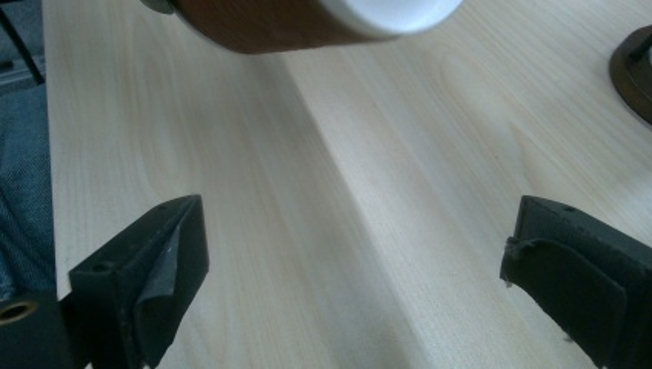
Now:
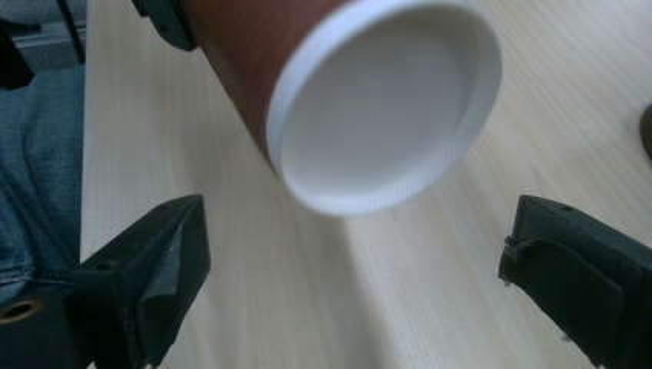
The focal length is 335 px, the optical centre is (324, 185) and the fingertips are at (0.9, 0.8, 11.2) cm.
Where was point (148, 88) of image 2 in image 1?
[112, 91]
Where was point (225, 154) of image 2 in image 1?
[197, 146]
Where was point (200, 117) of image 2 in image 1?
[168, 111]
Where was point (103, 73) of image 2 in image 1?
[65, 82]
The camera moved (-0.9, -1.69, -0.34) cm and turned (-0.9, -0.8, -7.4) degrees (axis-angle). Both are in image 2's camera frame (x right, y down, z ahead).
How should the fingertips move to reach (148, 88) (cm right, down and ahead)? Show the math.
Match in image 1: (112, 91)
Lens distortion: small
Without the rotation = (112, 91) rotated by (0.9, 0.8, 7.4) degrees = (132, 60)
Shift in y = 60 - 88 = -28 px
Pixels from centre = 60 - 185 = -125 px
Depth = (focal length * move down - pixels from centre * move ahead) / shift = (335 * (-1.69) - (-125) * (-0.34)) / (-28) = (-566.15 - 42.5) / (-28) = -608.65 / (-28) = 21.7 cm
Right of the camera ≈ -11.5 cm
Down from the camera ≈ -6.4 cm
Offset = (right, down, depth) - fingertips = (-11.5, -6.4, 21.7) - (0.9, 0.8, 11.2) = (-12.4, -7.2, 10.5) cm
Between the fingers? no
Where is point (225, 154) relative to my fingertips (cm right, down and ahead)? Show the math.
Match in image 1: (197, 146)
Lens distortion: small
Without the rotation = (197, 146) rotated by (0.9, 0.8, 7.4) degrees = (208, 125)
Shift in y = 125 - 154 = -29 px
Pixels from centre = 125 - 185 = -60 px
Depth = (focal length * move down - pixels from centre * move ahead) / shift = (335 * (-1.69) - (-60) * (-0.34)) / (-29) = (-566.15 - 20.4) / (-29) = -586.55 / (-29) = 20.2 cm
Right of the camera = (x - centre x) * depth / focal length = (225 - 324) * 20.2 / 335 = -6.0 cm
Down from the camera = (y - centre y) * depth / focal length = (154 - 185) * 20.2 / 335 = -1.9 cm
Offset = (right, down, depth) - fingertips = (-6.0, -1.9, 20.2) - (0.9, 0.8, 11.2) = (-6.9, -2.7, 9.0) cm
Between the fingers? no
